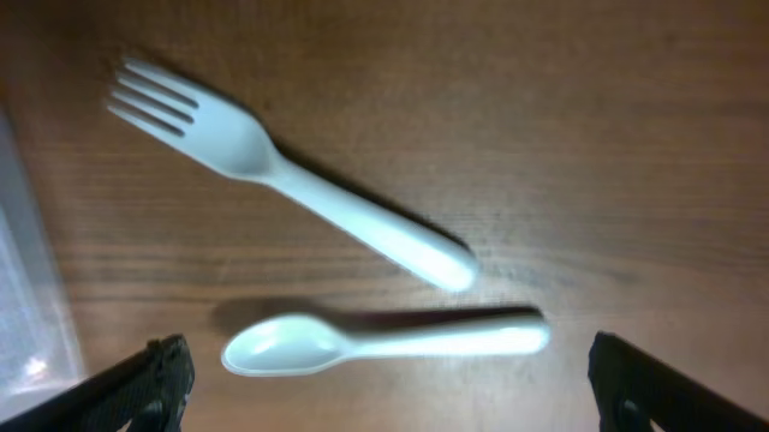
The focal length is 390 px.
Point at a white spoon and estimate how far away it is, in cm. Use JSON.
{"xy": [292, 343], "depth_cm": 17.9}
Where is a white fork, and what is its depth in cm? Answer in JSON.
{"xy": [209, 130], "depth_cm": 14.5}
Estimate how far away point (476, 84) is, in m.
0.158
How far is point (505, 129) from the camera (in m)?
0.166
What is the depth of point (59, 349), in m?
0.172
